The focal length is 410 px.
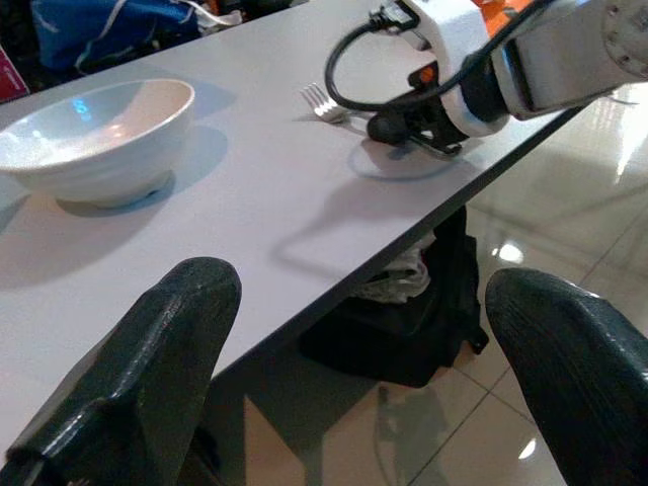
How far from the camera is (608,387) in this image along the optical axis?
0.197 feet

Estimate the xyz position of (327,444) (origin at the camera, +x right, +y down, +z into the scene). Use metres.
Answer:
(0.001, 0.394, 0.803)

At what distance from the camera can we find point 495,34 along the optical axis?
218 millimetres

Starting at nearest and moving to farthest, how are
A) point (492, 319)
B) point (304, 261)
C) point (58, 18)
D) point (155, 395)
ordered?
point (155, 395) < point (492, 319) < point (304, 261) < point (58, 18)

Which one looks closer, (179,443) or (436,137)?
(179,443)

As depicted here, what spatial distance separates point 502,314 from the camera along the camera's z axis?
93mm

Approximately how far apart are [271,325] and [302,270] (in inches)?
1.60

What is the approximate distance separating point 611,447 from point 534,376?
2.0cm

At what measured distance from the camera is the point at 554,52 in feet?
0.677

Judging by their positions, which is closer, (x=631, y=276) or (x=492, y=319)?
(x=492, y=319)

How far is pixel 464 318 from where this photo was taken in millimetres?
850

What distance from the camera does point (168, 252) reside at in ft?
0.879

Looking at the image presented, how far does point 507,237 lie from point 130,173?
3.415 feet

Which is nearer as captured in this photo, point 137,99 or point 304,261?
point 304,261

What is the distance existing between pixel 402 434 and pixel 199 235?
27.11 inches

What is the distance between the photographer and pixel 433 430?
2.627 ft

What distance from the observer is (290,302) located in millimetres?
225

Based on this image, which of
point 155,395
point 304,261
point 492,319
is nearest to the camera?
point 155,395

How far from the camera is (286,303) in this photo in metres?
0.224

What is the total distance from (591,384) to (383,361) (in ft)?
2.616

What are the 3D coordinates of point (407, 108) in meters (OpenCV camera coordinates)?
(0.056, -0.093, 0.285)

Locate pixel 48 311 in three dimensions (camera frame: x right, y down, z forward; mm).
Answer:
(-164, 40, 241)

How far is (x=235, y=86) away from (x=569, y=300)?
486 mm
